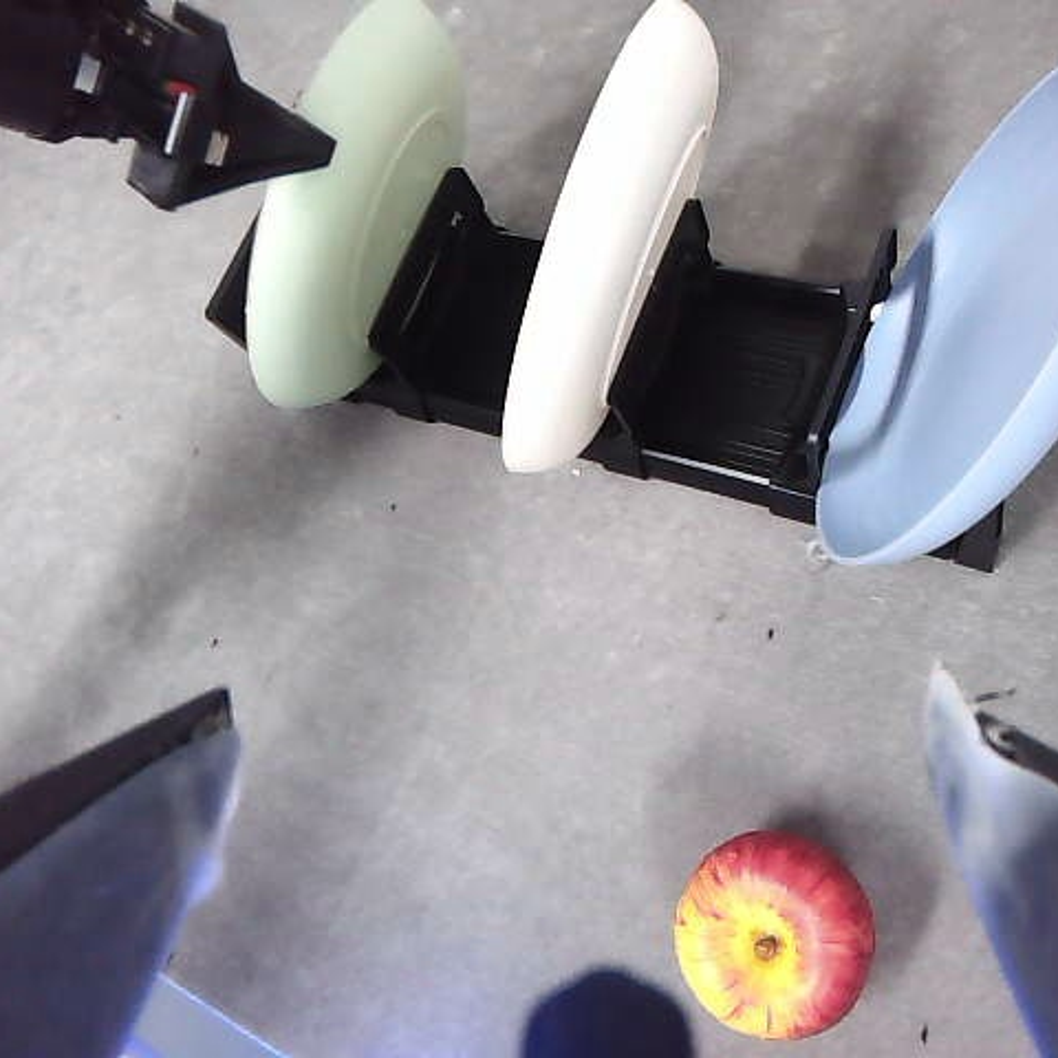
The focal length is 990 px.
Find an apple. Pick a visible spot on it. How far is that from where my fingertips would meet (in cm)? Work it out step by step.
Where the fingertips would meet: at (592, 717), depth ≈ 13.4 cm
Apple: at (774, 924), depth ≈ 34.7 cm
Ahead = object depth − fingertip depth = 34.7 − 13.4 = 21.3 cm
Right of the fingertips ≈ 6.3 cm
Down from the fingertips ≈ 11.3 cm
Straight-line distance = √(ahead² + right² + down²) = √(21.3² + 6.3² + 11.3²) = 24.9 cm
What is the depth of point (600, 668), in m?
0.46
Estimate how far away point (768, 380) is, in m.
0.48
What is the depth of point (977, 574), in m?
0.42
